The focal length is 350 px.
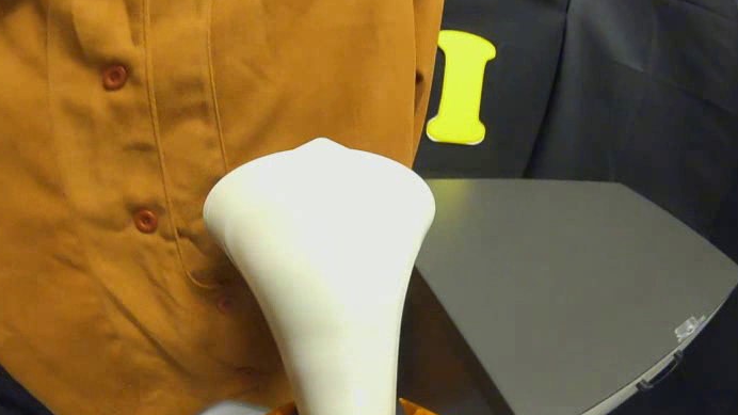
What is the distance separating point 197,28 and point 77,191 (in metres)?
0.122

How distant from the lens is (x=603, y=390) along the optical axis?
0.137 m

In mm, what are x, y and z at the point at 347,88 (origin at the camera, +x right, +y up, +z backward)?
(-11, 77, -184)

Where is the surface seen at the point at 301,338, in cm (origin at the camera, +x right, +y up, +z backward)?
(-2.4, -5.2, -11.3)

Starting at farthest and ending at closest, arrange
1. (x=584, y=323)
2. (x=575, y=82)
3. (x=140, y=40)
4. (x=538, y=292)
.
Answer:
1. (x=575, y=82)
2. (x=538, y=292)
3. (x=584, y=323)
4. (x=140, y=40)

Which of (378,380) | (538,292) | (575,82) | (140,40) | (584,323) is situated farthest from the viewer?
(575,82)

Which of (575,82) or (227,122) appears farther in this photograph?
(575,82)

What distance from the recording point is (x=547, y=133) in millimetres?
914

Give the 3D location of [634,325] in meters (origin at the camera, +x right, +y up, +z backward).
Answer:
(0.198, -0.088, -0.187)

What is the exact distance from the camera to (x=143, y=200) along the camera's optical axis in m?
0.166

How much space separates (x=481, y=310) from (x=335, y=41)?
0.657ft

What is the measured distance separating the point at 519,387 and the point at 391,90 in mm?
196

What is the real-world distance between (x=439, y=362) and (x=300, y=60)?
22.6 centimetres

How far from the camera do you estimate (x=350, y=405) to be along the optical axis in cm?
10.2

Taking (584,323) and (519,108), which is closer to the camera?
(584,323)

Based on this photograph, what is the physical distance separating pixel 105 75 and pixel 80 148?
48 millimetres

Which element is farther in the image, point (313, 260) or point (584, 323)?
point (584, 323)

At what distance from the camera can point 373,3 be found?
169mm

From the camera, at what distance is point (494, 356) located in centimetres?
16.4

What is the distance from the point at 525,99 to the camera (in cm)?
83.0

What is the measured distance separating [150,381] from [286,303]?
0.170 m

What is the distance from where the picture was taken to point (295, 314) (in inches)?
4.52

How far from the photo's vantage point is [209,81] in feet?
0.521
